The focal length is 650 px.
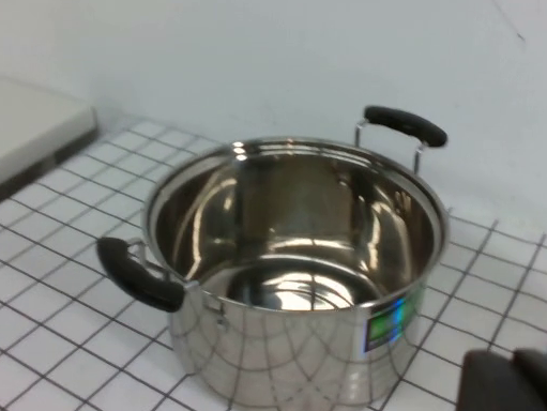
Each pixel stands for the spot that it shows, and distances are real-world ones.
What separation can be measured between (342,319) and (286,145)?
0.203 m

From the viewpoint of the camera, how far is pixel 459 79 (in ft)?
2.103

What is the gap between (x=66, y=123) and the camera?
0.880 meters

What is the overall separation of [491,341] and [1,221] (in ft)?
1.631

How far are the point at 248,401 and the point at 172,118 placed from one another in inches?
19.35

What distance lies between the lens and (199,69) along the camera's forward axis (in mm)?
805

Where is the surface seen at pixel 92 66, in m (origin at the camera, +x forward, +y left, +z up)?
(0.896, 0.249, 0.191)

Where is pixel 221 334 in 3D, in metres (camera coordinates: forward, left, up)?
(0.433, 0.035, -0.087)

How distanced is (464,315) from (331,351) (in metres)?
0.209

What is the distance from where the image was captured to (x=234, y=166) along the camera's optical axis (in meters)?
0.559

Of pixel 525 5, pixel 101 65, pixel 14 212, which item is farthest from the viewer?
pixel 101 65

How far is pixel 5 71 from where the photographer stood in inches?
39.57

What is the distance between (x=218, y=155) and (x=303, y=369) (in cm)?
20.0

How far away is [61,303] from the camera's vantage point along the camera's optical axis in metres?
0.582

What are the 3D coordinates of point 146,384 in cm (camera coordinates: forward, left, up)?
(51.2, 10.1, -14.3)

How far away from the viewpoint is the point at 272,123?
796mm

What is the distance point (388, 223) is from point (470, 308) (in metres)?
0.124

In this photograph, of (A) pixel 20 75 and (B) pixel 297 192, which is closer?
(B) pixel 297 192

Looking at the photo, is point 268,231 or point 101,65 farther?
point 101,65

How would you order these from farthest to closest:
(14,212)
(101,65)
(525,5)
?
(101,65) → (14,212) → (525,5)

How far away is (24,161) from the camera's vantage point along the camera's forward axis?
32.82 inches

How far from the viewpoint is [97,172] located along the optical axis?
0.756 meters
